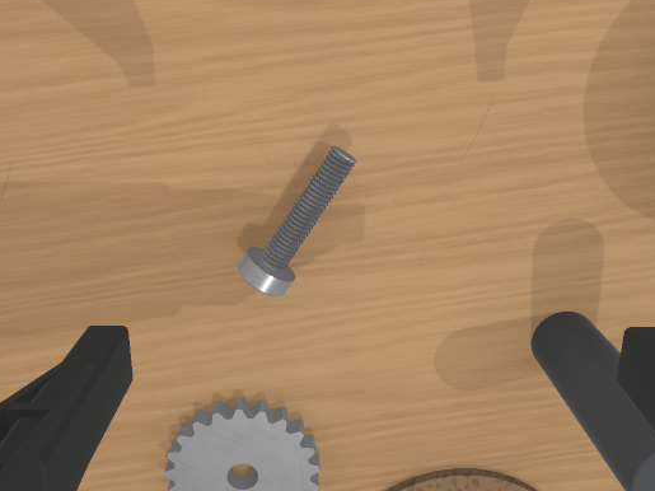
<question>How far ahead of your fingertips is the gear @ 244,443, counting only the way the gripper faces?</question>
<answer>About 83 millimetres.</answer>
<question>If you want to line up with the bolt @ 295,228, is it a left or a right move?</question>
<answer>For the bolt @ 295,228, it's left.</answer>
<question>By how much, and which way, is the gear @ 244,443 off to the side of the gripper?</question>
<answer>Should be 41 millimetres to the left.</answer>
